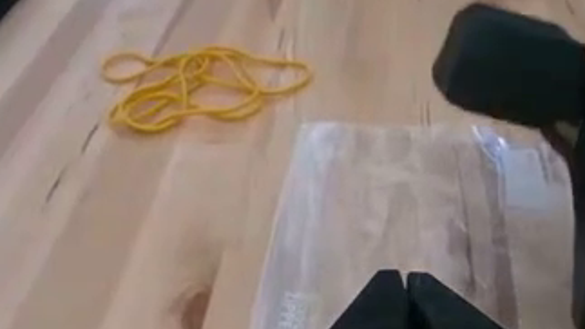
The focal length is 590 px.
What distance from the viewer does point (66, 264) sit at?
0.29 m

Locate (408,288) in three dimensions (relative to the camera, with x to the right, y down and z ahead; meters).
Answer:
(0.019, 0.021, 0.095)

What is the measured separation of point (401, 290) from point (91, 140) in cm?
29.5

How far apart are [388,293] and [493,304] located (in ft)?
0.54

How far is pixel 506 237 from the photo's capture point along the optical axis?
0.26m

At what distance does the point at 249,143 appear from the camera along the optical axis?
33.4cm

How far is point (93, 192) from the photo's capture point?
0.32m

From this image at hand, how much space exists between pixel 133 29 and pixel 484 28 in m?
0.33

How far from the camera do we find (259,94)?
14.34 inches

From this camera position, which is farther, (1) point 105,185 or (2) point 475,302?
(1) point 105,185

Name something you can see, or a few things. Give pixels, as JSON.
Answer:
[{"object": "clear flat bag", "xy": [384, 223]}]

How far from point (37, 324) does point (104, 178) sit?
0.09 m

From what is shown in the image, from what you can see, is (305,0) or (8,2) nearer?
(305,0)

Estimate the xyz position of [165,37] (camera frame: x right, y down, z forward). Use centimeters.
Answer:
(-8.8, -8.9, 43.1)

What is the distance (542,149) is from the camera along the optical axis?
297 millimetres

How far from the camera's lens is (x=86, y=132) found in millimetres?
361

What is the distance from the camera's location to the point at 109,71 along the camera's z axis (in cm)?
40.7

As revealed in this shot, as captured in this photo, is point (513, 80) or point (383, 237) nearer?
point (513, 80)
